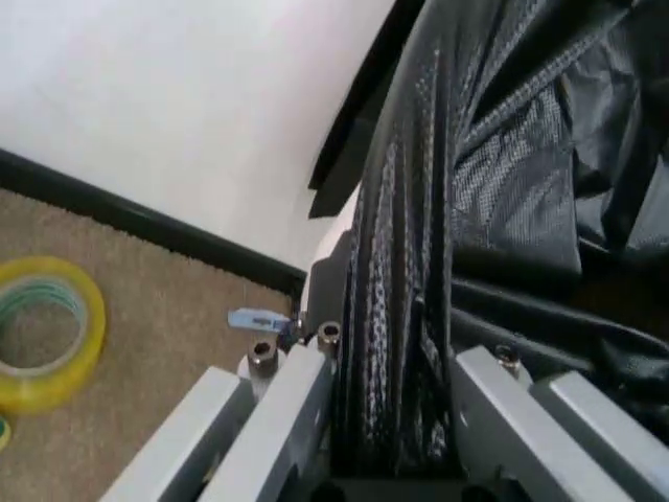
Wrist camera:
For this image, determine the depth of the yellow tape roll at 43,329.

38.3 cm.

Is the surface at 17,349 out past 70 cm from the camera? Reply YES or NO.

NO.

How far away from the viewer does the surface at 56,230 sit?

43.2 cm.

